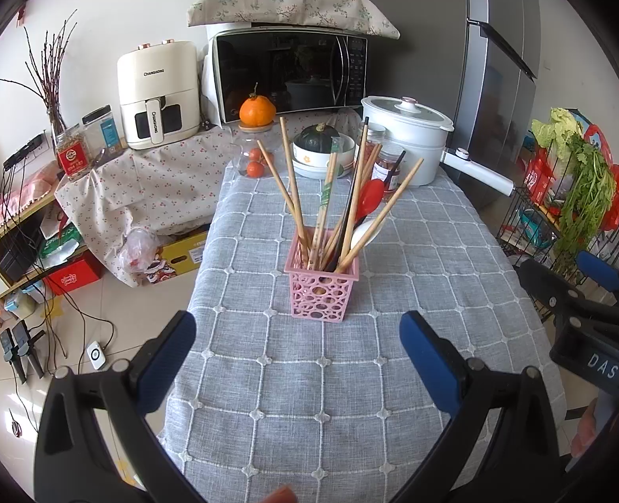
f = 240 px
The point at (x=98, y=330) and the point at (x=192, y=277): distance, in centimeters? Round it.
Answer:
41 cm
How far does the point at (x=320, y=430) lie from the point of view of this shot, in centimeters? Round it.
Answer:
21 cm
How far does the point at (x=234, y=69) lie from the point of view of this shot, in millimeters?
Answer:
441 mm
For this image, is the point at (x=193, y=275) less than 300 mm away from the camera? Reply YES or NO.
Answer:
NO
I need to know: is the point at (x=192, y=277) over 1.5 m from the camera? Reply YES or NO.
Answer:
NO
